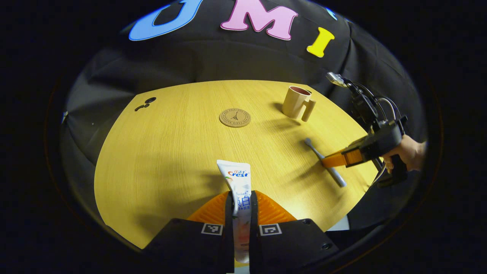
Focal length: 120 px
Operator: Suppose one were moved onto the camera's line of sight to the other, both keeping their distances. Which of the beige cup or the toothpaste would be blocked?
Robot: the beige cup
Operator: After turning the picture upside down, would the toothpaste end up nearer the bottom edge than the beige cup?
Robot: no
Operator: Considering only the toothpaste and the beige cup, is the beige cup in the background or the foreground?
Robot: the background
